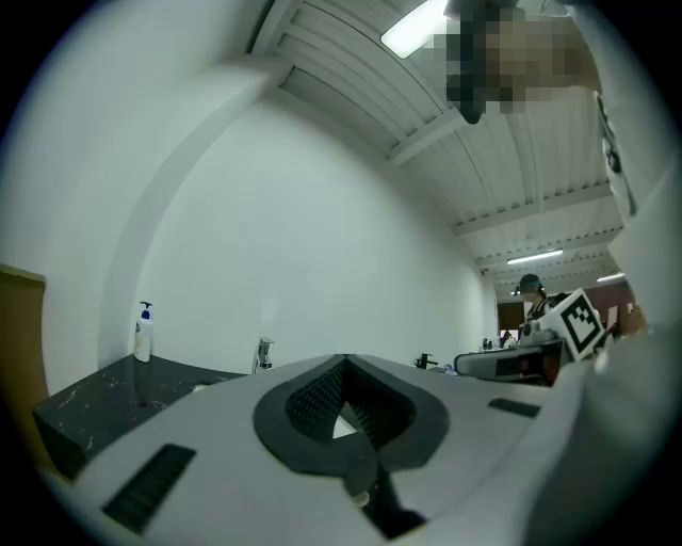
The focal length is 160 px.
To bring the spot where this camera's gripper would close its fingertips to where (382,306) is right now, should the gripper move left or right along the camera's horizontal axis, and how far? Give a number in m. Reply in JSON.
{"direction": "right", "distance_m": 0.264}

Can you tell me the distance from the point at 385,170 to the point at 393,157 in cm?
21.3

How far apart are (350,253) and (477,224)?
2532 mm

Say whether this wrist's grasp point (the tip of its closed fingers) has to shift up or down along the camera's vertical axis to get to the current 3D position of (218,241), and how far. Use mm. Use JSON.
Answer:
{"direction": "up", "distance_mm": 188}

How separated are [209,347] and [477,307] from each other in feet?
12.777

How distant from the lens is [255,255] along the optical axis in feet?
2.195

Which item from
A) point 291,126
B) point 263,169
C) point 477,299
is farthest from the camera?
point 477,299

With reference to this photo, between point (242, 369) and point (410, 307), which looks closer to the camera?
point (242, 369)

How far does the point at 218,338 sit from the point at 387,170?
6.051 ft

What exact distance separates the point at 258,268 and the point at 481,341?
4.114 m

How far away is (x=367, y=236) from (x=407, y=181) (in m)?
1.133

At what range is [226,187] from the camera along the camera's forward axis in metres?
0.619

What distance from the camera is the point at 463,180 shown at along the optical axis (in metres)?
1.639

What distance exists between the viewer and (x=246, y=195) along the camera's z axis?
674mm

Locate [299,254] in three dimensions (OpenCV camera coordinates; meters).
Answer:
(-0.212, -0.095, 0.794)

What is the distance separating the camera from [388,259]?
3.866ft

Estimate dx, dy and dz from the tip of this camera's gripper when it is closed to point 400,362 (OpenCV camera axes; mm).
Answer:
(432, 622, 981)

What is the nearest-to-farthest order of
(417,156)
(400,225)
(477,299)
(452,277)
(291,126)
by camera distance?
(291,126) < (400,225) < (417,156) < (452,277) < (477,299)

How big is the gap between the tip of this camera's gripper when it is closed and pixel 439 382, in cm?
6.1

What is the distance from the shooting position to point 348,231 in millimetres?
1001

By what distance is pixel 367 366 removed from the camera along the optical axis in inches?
3.43

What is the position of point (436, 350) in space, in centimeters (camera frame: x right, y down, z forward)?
(96.7, 79.4, 142.3)

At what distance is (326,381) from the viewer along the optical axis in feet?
0.266

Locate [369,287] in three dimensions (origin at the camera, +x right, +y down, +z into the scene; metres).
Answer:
(0.175, 0.093, 1.023)

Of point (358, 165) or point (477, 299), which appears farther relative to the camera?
point (477, 299)

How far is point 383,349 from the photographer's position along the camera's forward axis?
1.011 meters
